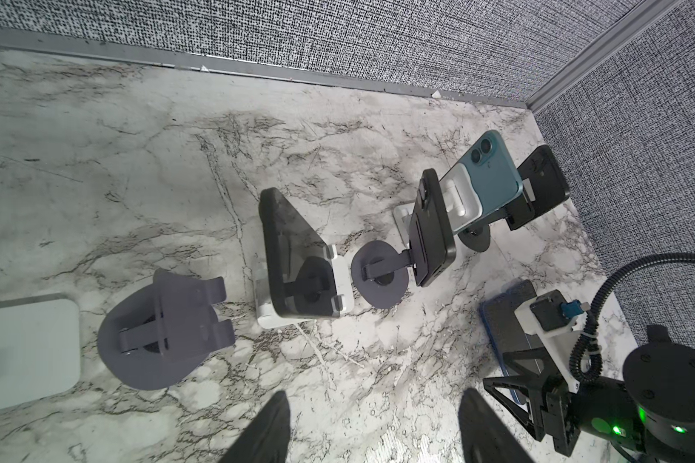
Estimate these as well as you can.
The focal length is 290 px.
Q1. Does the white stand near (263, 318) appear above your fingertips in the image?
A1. yes

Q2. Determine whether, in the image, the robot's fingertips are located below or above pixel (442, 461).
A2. above

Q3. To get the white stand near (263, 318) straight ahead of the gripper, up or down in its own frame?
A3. down

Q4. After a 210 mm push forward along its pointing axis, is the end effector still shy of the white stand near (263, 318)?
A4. no

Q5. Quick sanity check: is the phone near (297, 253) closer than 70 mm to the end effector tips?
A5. no

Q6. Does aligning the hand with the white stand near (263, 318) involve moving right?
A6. no

